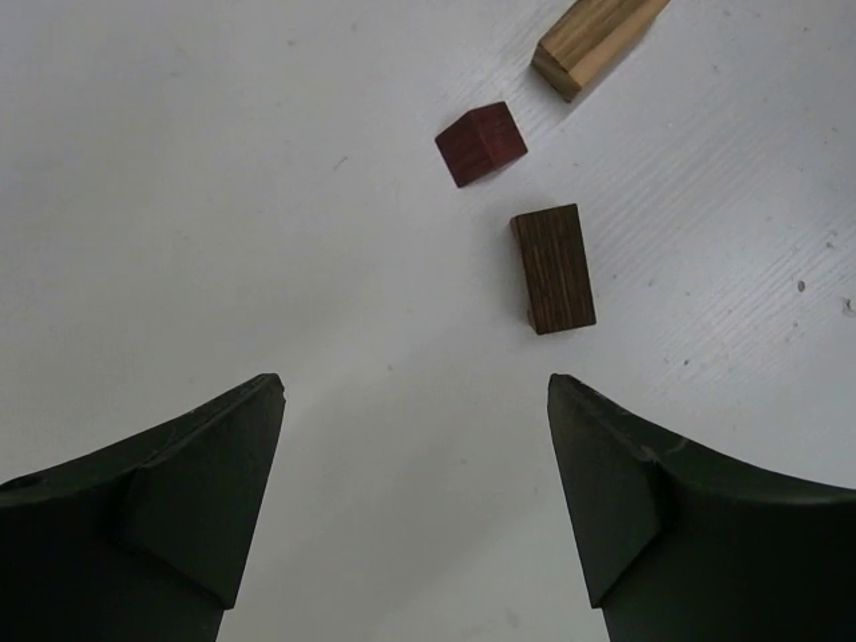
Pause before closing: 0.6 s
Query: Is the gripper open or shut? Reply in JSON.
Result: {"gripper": "open"}
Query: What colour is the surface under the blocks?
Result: The surface is whitish grey.
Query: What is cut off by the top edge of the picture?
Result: A light brown wooden block
Query: how much further does the gripper need to advance to be level with the dark brown block at (554, 266)
[centimeters]
Result: ~10.1 centimeters
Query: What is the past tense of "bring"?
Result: The past tense of "bring" is "brought".
Query: Tell me whether the dark brown block at (554, 266) sits left of the fingers.
Result: No
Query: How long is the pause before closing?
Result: The pause before closing is 0.6 s.
Query: Horizontally speaking, is the dark reddish-brown cube at (480, 143) right of the tool tip?
Result: Yes
Query: Is the pale wood block at (597, 40) further left than the gripper is?
Result: No
